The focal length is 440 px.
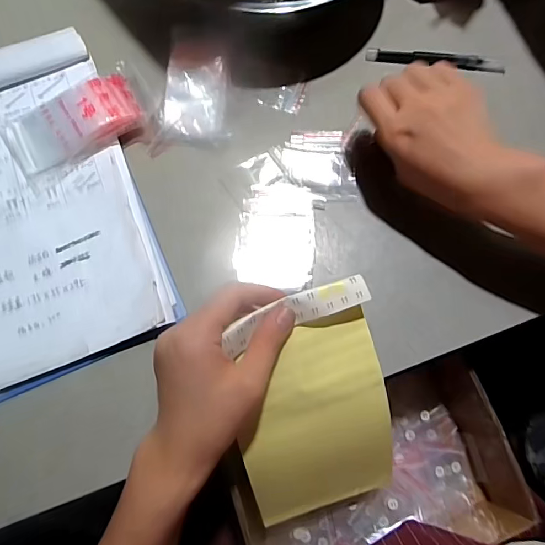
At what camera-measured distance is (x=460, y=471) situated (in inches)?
17.98

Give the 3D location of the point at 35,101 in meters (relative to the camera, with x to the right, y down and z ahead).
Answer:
(-0.221, -0.160, 0.409)

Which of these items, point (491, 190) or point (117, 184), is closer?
point (491, 190)

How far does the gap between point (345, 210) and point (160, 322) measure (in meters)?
0.187

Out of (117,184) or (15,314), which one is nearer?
(15,314)

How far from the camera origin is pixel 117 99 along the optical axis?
39.4 centimetres

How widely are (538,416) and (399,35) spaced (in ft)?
2.046

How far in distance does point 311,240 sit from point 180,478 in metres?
0.213

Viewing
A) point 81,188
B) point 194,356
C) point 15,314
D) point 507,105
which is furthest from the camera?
point 507,105

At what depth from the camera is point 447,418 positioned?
46.9 cm

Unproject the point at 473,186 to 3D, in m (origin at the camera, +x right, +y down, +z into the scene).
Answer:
(0.145, -0.062, 0.316)

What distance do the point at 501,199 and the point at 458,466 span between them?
295mm

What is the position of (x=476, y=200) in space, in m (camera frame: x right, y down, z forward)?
(0.149, -0.053, 0.320)

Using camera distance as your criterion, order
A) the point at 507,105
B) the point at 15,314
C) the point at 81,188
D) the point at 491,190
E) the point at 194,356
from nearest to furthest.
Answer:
the point at 194,356
the point at 491,190
the point at 15,314
the point at 81,188
the point at 507,105

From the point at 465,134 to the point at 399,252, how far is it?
10.8 cm

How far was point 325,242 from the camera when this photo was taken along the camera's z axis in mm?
386

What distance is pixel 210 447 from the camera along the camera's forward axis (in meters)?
0.282

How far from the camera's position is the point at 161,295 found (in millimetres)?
359

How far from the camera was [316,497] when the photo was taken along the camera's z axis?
39.4 centimetres

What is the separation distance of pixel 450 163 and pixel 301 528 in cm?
36.4

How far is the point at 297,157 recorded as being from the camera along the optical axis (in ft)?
1.338

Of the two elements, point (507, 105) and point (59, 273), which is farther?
point (507, 105)

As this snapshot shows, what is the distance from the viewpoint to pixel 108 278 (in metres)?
0.360
